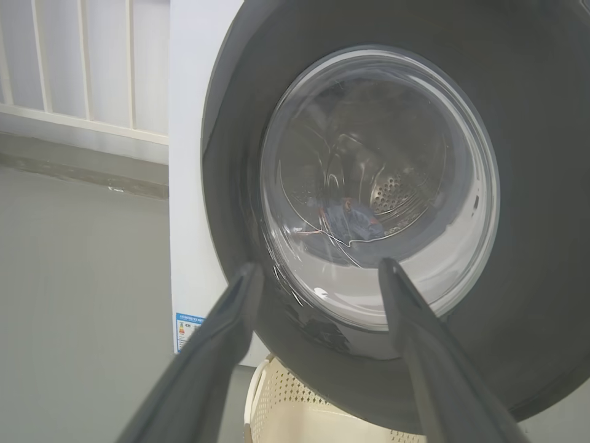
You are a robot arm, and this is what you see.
[request] Which is farther from the spot the photo was taken from, the spot at pixel <219, 20> or the white railing @ <58, 116>? Use a full sentence.
[reply] Checking the spot at pixel <219, 20> against the white railing @ <58, 116>, the farther from the camera turns out to be the white railing @ <58, 116>.
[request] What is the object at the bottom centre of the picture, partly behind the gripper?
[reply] It is a cream-coloured basket with small holes in its side.
[request] Are the camera and the spot at pixel <160, 98> separated by more than 30 inches? (yes/no)
[reply] Yes.
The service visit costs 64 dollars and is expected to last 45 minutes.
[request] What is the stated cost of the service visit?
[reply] 64 dollars
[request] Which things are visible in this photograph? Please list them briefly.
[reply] Washing machine, basket, railing, floor, gripper fingers
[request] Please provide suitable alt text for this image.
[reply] A robot gripper faces the round, transparent door of a front-loading appliance, with a railing in the background.
